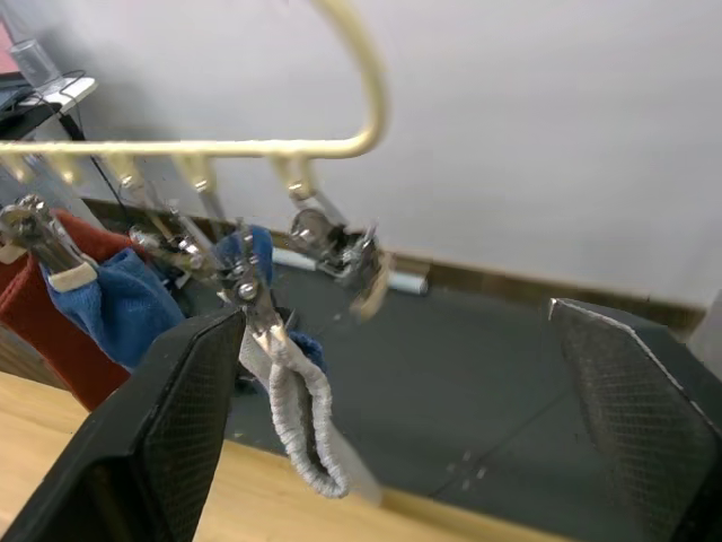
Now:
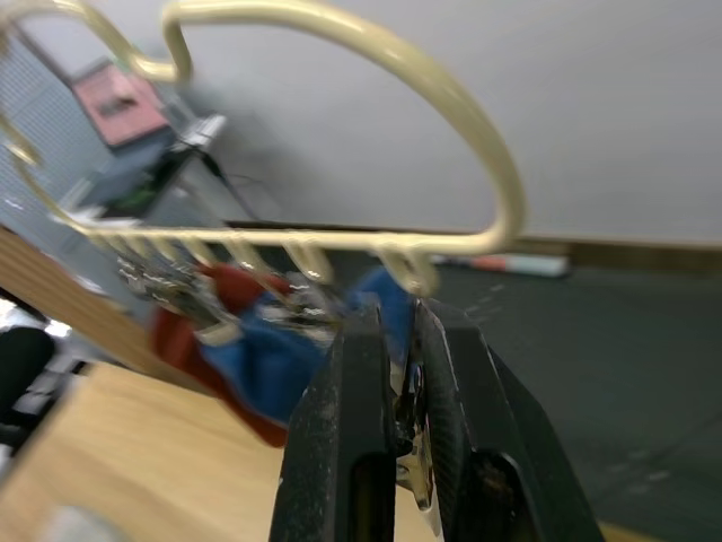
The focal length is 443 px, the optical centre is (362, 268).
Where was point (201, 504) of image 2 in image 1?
[4, 501]
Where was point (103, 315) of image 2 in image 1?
out of view
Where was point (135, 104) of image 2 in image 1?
out of view
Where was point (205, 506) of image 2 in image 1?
[9, 503]
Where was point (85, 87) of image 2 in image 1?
out of view
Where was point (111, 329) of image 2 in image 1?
out of view
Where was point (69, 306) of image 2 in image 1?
out of view
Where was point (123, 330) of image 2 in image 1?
out of view
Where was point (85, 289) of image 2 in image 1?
out of view
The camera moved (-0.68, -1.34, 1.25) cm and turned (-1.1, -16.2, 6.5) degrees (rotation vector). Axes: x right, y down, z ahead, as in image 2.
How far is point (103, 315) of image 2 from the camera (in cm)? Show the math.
In image 1: out of view, so can't triangulate
Estimated depth ≈ 52.2 cm
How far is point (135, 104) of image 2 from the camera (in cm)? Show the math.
In image 1: out of view, so can't triangulate
Estimated depth ≈ 118.9 cm
